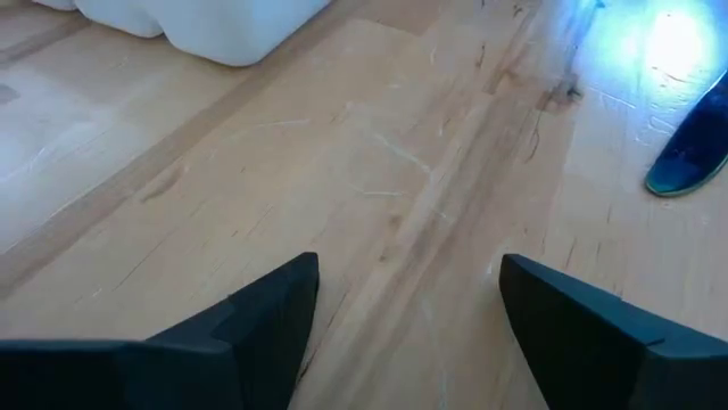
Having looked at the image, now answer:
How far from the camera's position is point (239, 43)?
0.540 feet

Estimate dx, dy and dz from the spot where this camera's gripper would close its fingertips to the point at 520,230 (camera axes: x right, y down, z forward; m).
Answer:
(0.042, -0.011, 0.017)

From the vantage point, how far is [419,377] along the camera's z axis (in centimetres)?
9.7

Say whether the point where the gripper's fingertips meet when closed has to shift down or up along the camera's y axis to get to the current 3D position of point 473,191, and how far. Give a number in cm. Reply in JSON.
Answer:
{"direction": "up", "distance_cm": 2.5}

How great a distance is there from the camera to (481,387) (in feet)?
0.31

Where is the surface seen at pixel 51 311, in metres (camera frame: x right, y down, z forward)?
(-0.089, 0.029, 0.103)

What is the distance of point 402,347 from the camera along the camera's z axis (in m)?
0.10

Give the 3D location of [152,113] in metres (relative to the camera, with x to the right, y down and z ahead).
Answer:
(-0.091, -0.041, 0.156)

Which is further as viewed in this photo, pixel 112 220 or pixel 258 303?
pixel 112 220

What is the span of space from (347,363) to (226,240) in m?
0.06

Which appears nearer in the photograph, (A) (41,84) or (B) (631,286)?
(B) (631,286)

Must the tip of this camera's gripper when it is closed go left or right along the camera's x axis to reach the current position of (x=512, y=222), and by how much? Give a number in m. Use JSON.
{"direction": "right", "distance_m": 0.040}

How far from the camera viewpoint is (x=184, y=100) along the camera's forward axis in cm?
16.1

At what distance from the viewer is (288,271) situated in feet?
0.29

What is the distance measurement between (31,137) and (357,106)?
0.432 feet

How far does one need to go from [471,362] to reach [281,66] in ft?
0.51

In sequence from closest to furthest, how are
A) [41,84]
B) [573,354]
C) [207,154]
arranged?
[573,354], [207,154], [41,84]

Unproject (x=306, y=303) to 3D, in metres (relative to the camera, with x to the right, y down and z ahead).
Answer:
(-0.016, 0.025, 0.095)

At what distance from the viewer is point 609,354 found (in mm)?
61

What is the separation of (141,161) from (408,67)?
0.13 meters

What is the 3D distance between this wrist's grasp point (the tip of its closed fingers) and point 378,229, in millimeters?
20

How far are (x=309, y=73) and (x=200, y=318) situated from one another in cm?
14.0

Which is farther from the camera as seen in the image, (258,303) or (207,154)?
(207,154)

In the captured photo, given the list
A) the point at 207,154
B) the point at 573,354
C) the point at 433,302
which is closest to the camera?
the point at 573,354

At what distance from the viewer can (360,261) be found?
0.12m

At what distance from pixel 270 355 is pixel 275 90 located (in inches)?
5.10

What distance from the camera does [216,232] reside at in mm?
121
